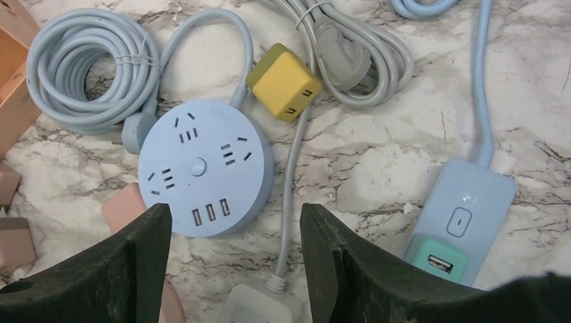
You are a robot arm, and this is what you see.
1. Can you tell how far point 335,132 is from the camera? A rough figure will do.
The image puts point 335,132 at a depth of 0.31 m.
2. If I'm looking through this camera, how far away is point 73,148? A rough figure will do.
From where the picture was taken, point 73,148 is about 0.36 m away.
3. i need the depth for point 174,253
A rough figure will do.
Point 174,253 lies at roughly 0.32 m from the camera.
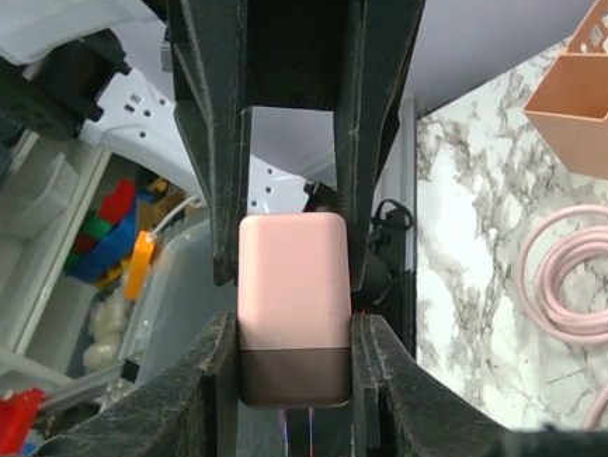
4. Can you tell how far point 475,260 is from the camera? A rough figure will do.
The image puts point 475,260 at a depth of 0.58 m.
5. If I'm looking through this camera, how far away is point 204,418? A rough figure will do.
From where the picture was taken, point 204,418 is about 0.10 m away.
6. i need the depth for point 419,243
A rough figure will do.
Point 419,243 lies at roughly 0.65 m from the camera.
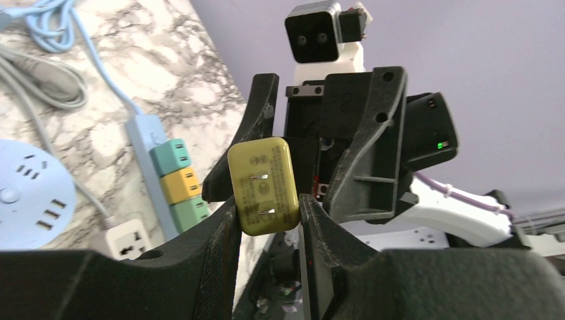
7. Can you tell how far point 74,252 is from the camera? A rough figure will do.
The image puts point 74,252 at a depth of 0.03 m.
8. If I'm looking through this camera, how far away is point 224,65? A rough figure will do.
From where the picture was taken, point 224,65 is about 0.71 m away.
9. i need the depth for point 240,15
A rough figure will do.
Point 240,15 lies at roughly 0.69 m from the camera.
